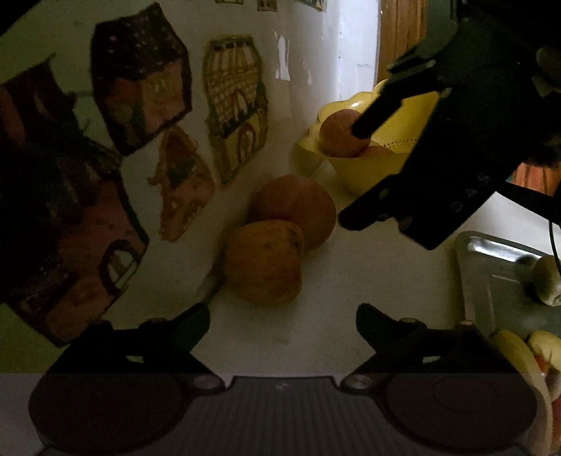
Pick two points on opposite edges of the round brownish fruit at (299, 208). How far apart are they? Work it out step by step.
True span ≈ 7.0 cm
Edge pixels: (261, 188), (333, 227)
Span in pixels = √((333 − 261)² + (227 − 188)²) = 82 px
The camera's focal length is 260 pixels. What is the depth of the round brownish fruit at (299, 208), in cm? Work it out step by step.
Distance from the camera = focal length × true span ÷ span in pixels = 260 × 7.0 ÷ 82 = 22.2 cm
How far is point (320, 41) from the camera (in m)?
0.264
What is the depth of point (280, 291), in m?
0.169
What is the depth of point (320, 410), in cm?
4.8
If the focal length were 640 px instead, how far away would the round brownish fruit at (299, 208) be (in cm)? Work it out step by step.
Distance from the camera = focal length × true span ÷ span in pixels = 640 × 7.0 ÷ 82 = 54.6 cm
